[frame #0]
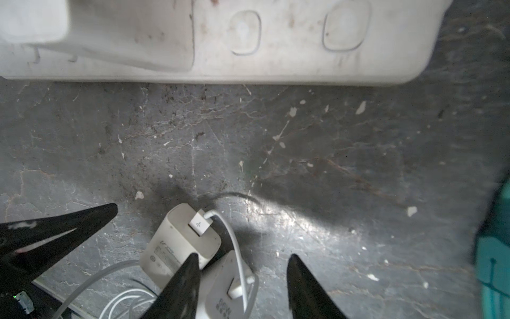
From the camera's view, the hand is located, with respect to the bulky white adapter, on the right.
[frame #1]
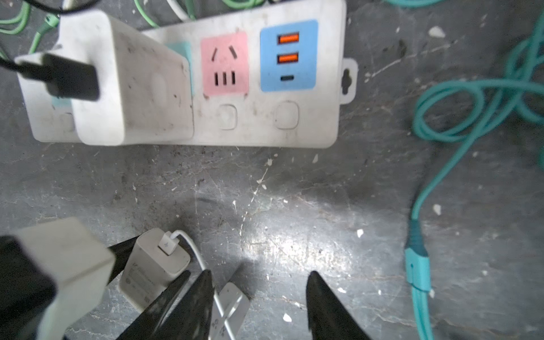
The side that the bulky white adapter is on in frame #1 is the left.
